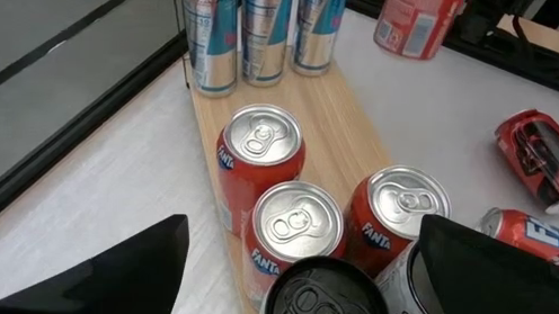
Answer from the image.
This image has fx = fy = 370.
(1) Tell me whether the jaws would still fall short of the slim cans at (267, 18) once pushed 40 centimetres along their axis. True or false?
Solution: false
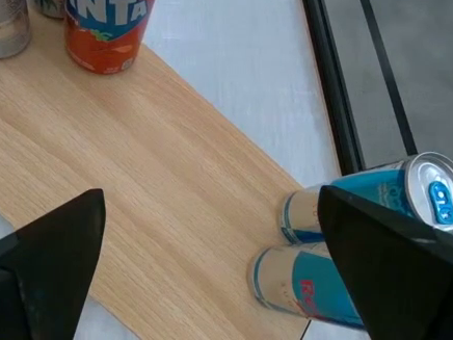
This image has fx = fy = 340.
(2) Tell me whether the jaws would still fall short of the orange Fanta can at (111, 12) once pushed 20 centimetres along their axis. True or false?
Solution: false
